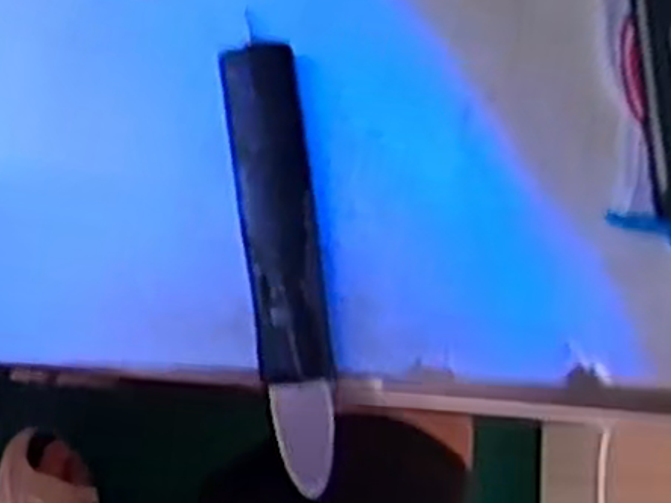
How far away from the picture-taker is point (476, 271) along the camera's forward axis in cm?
43.6

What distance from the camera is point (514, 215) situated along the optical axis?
1.444ft

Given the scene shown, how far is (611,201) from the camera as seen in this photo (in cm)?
43.9

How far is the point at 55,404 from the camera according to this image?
1.103m

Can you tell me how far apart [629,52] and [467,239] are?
94 mm

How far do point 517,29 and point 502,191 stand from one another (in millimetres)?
67

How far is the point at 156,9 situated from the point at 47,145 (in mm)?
70

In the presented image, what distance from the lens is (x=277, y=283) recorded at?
41.0 cm

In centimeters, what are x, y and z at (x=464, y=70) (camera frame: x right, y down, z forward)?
(5.0, -7.2, 45.1)

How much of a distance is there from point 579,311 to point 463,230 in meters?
0.052

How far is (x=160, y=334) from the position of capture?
1.358 ft

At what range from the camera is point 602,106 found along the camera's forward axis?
17.50 inches

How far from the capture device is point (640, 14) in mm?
443

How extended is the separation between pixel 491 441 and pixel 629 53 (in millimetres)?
741

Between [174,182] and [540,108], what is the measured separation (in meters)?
0.146

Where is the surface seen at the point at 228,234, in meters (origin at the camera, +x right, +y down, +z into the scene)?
(-0.041, -0.006, 0.419)

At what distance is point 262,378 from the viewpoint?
40.7 cm

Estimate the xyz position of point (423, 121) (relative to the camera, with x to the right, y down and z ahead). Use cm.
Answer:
(3.3, -5.1, 44.4)
